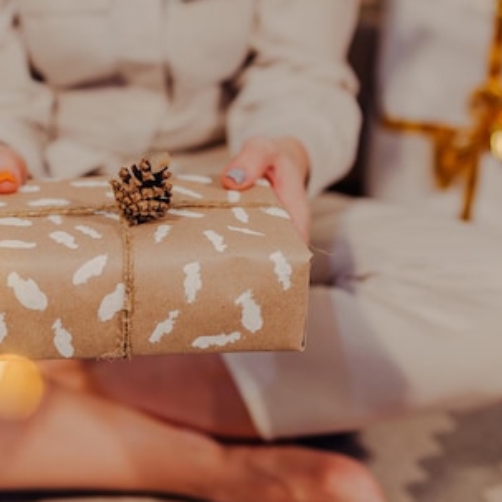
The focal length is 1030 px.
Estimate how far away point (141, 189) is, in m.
0.727
